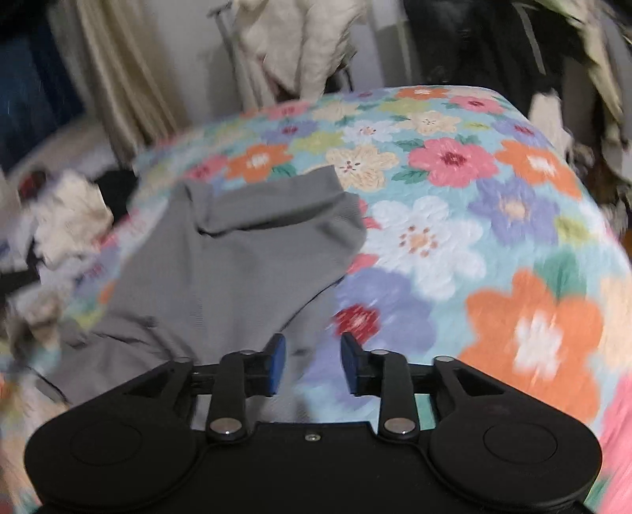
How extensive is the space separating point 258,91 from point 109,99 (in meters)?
0.738

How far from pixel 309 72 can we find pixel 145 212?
2.679ft

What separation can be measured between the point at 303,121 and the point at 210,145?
31.3 cm

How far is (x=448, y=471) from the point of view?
0.130 feet

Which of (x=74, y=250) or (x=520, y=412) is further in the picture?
(x=74, y=250)

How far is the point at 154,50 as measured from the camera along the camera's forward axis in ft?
3.476

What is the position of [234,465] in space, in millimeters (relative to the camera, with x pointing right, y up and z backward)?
(-14, -36, -45)

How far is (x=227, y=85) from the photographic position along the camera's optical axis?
1370mm

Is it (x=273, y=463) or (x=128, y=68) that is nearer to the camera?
(x=273, y=463)

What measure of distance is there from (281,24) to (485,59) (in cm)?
81.9

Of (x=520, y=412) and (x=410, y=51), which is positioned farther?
(x=410, y=51)

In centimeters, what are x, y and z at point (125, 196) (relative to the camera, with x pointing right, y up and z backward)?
(-48.9, 20.0, -64.3)

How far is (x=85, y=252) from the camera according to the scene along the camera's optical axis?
0.514 meters

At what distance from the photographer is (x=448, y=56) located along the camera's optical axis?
0.826 metres

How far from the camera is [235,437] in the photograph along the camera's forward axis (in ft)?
0.172

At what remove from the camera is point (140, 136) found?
44.47 inches

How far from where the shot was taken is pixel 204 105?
1460mm
